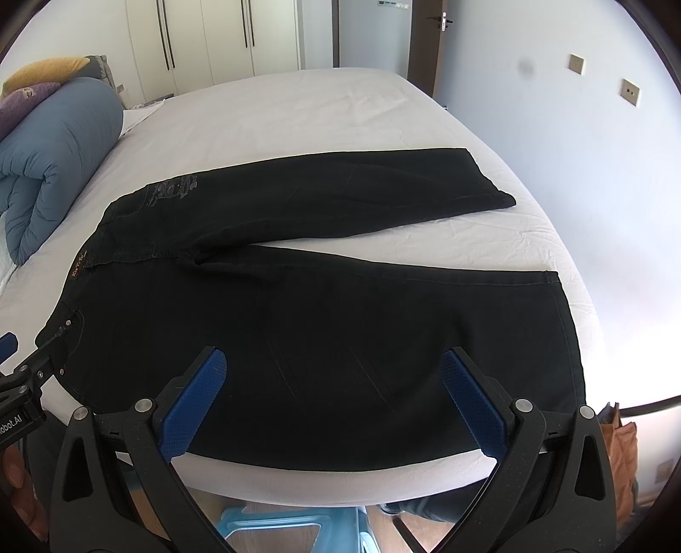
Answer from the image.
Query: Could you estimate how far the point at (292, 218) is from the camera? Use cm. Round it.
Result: Maybe 37 centimetres.
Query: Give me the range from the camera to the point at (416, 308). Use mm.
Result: 289 millimetres.
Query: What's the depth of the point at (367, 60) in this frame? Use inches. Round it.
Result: It's about 98 inches away.
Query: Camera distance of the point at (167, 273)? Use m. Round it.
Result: About 0.31 metres.
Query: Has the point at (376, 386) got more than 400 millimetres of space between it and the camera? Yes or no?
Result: No.
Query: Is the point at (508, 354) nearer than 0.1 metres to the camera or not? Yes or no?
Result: No.
